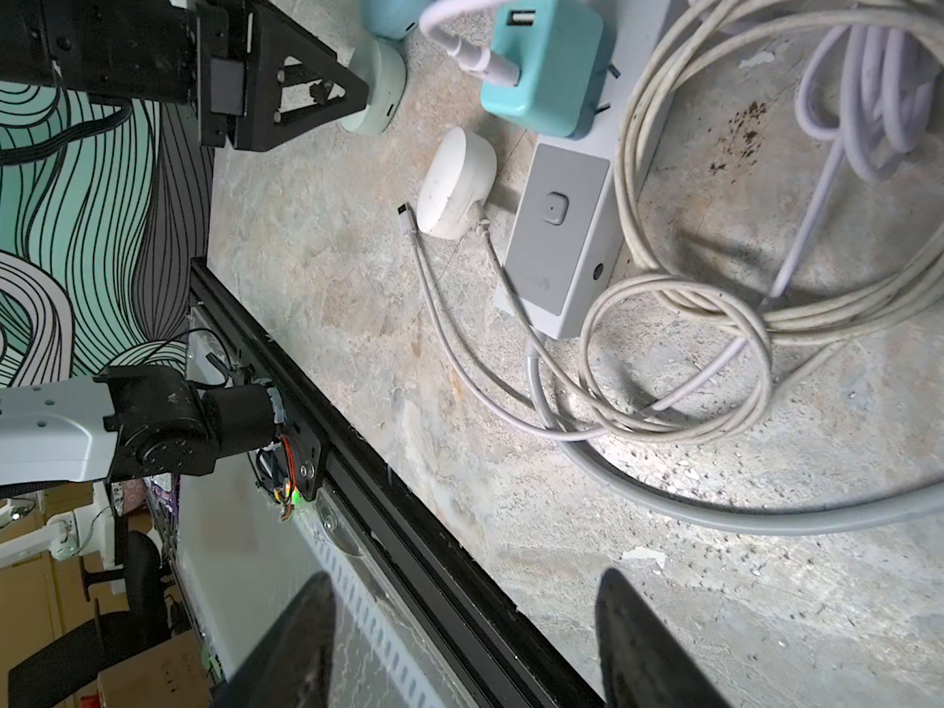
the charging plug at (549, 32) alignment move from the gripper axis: 0.031 m to the right; 0.104 m up
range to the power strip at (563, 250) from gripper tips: 0.149 m
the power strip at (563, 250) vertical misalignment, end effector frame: 0.026 m up
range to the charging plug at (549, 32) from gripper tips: 0.164 m
